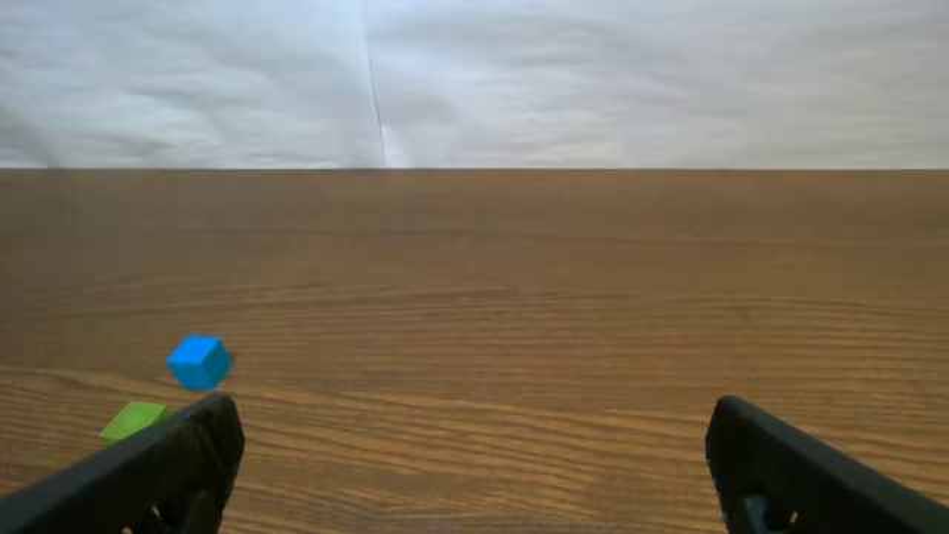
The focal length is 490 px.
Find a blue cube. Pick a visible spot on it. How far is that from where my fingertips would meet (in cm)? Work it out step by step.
Where the fingertips would meet: at (473, 421), depth ≈ 9.9 cm
Blue cube: at (199, 361), depth ≈ 33.1 cm
Forward = object depth - fingertip depth = 33.1 - 9.9 = 23.2 cm
Right of the fingertips ≈ -18.7 cm
Down from the fingertips ≈ 3.0 cm
Total distance = sqrt(forward^2 + right^2 + down^2) = sqrt(23.2^2 + (-18.7)^2 + 3.0^2) = 29.9 cm
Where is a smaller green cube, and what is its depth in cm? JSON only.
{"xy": [140, 414], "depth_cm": 28.8}
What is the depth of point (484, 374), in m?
0.340
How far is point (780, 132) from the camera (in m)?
0.558
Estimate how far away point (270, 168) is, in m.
0.688
